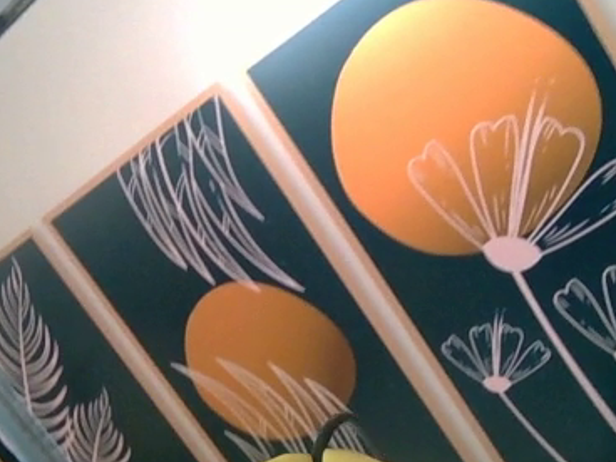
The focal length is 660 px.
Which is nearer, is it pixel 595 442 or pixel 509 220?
pixel 509 220

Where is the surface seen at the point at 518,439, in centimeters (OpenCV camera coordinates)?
(24.5, 24.3, 76.3)

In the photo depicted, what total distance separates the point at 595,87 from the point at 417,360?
0.351 meters

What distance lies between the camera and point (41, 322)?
92.7 cm

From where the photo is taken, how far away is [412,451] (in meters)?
0.813

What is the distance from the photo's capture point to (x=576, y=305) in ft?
2.259

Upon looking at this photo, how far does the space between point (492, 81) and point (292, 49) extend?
20.4cm

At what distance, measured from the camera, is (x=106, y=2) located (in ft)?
2.394

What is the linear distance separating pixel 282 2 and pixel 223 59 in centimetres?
8.9

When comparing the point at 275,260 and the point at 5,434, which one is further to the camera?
the point at 5,434

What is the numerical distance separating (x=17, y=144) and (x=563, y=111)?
2.106ft

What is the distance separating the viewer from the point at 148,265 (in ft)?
2.742

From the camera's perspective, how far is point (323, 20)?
666mm

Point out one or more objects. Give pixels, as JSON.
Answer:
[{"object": "black cable", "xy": [330, 427]}]

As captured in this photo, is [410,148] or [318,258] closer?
[410,148]

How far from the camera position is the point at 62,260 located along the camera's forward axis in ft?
2.875

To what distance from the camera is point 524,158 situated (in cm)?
65.4

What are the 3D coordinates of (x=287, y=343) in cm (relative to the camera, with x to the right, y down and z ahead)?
(-2.6, 14.0, 81.4)
